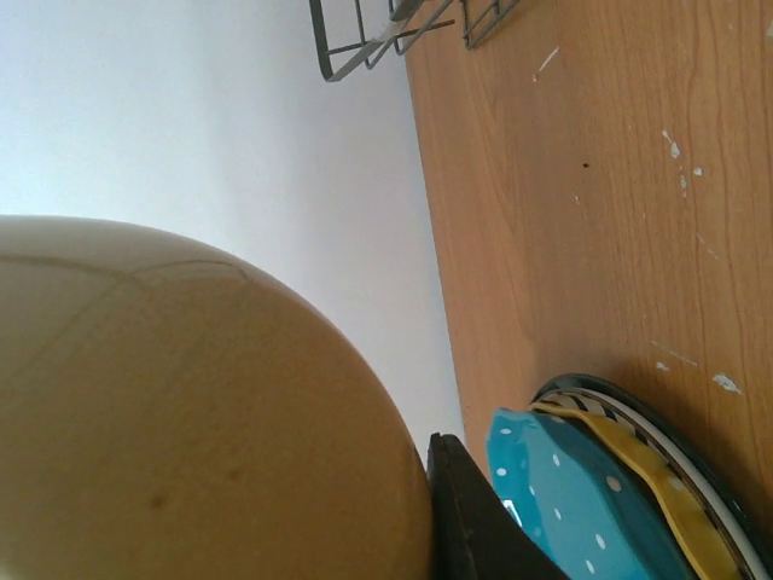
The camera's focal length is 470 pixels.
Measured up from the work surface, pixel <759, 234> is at 0.0cm.
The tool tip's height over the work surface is 18.1cm.
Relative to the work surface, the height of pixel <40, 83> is 39.4cm.
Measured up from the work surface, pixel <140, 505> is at 21.6cm.
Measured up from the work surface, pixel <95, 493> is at 22.0cm.
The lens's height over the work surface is 19.7cm.
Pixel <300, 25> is 11.6cm above the work surface.
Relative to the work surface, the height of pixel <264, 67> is 16.5cm.
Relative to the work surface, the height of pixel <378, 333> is 8.5cm.
